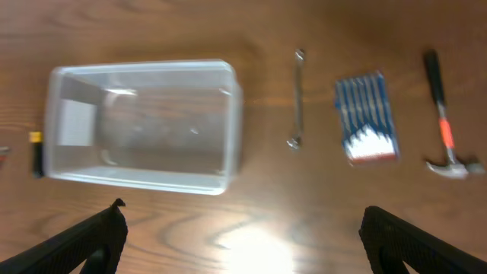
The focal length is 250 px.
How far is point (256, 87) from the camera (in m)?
0.429
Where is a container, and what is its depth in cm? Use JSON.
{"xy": [142, 129], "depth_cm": 47.9}
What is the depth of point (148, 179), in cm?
39.3
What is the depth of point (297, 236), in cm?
39.6
